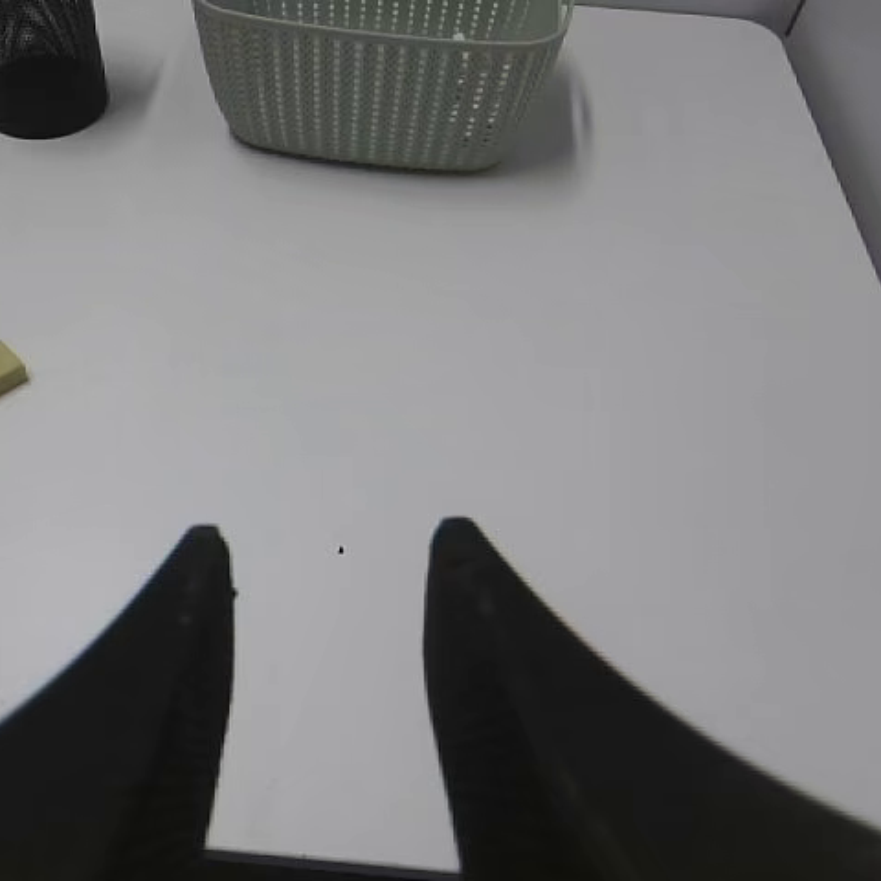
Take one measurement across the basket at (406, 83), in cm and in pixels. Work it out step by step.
Actual size ≈ 17.6 cm
Edge pixels: (211, 85), (538, 85)
Size in the image = 538 − 211 = 327 px
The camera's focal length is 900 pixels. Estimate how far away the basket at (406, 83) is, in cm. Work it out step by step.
Depth = focal length × actual size ÷ size in the image = 900 × 17.6 ÷ 327 = 48.4 cm
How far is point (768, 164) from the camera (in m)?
0.536
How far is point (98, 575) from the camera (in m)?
0.356
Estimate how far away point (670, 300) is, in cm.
46.3
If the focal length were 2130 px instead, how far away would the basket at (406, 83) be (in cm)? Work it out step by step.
Depth = focal length × actual size ÷ size in the image = 2130 × 17.6 ÷ 327 = 114.6 cm
